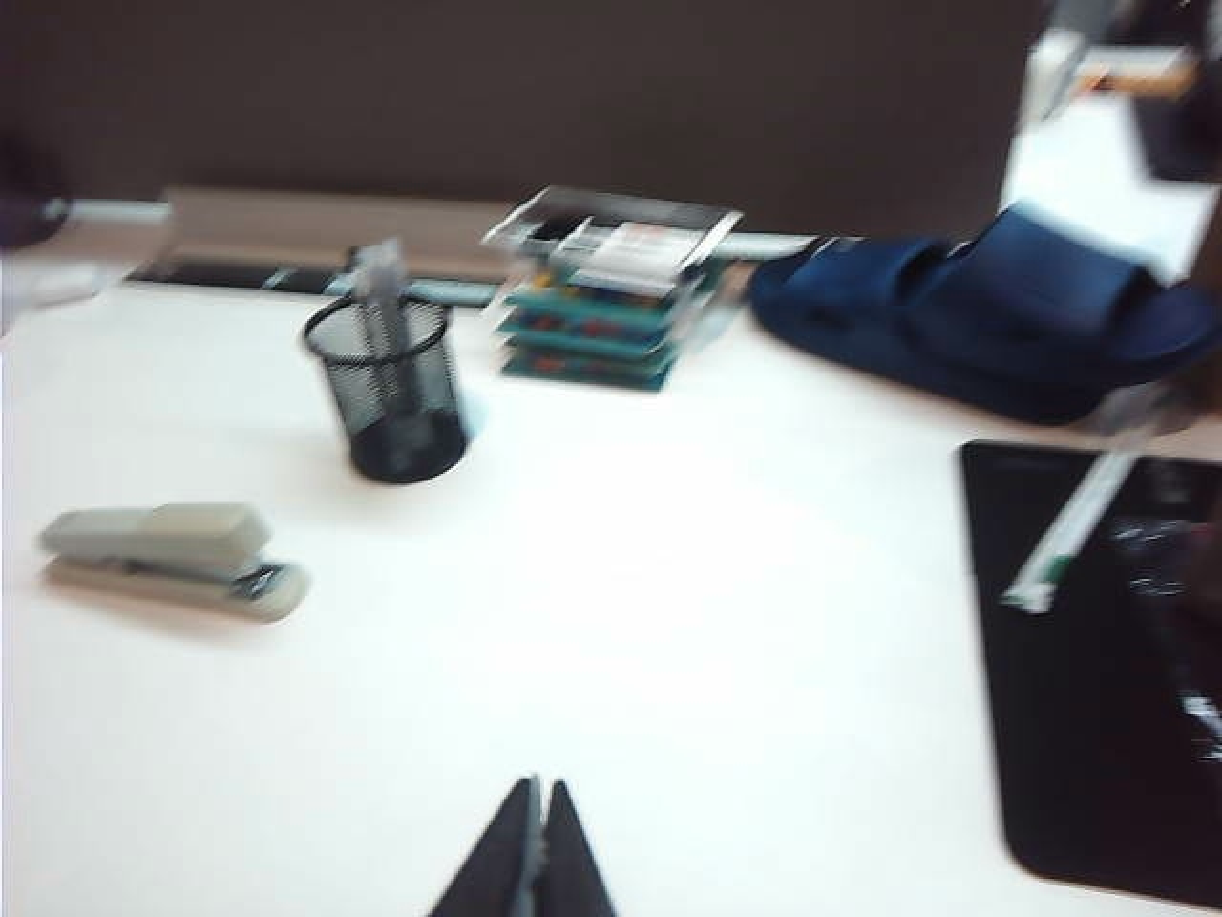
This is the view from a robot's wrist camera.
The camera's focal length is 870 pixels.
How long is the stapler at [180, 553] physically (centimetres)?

14.8 centimeters end to end.

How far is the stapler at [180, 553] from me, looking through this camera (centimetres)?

The stapler at [180, 553] sits about 47.0 centimeters away.

